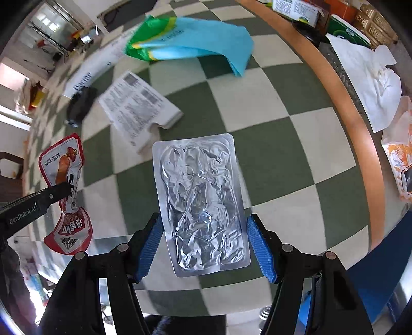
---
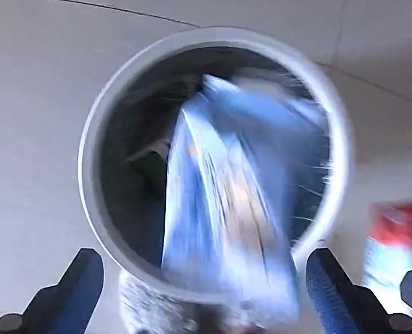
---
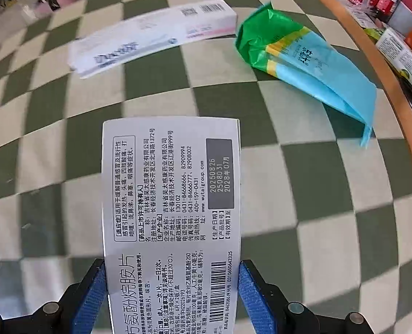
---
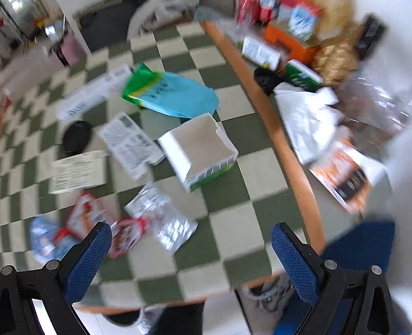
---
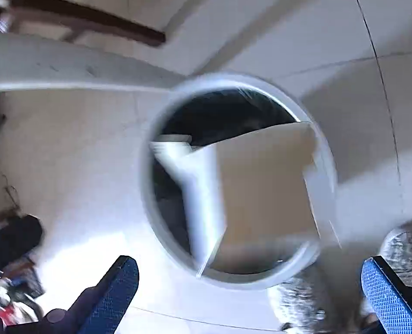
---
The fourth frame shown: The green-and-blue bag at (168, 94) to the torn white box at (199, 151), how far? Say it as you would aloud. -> fifteen centimetres
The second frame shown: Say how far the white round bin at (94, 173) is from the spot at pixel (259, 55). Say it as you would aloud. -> seventeen centimetres
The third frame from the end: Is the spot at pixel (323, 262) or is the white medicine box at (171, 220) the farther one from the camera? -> the spot at pixel (323, 262)
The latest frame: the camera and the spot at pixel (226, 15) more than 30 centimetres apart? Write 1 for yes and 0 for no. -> 1
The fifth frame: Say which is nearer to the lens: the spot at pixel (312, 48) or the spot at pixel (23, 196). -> the spot at pixel (312, 48)
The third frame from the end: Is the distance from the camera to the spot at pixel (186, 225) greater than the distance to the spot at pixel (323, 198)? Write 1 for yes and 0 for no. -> 0
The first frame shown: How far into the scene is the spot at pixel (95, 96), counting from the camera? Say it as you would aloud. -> twenty-one centimetres
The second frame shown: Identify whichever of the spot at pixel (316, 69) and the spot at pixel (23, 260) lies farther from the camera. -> the spot at pixel (23, 260)
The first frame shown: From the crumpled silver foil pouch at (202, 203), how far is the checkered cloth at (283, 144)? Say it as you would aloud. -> ten centimetres
